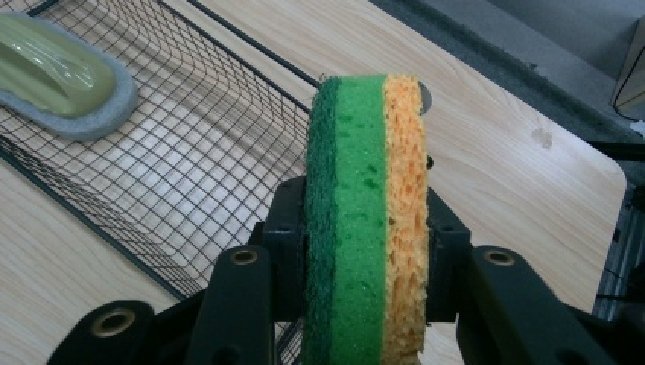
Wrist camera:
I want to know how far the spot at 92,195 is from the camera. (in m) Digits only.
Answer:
0.263
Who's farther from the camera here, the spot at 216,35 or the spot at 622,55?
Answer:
spot at 622,55
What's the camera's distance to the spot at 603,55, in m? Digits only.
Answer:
1.331
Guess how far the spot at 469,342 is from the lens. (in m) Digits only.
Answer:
0.069
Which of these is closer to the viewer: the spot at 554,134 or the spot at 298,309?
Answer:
spot at 298,309
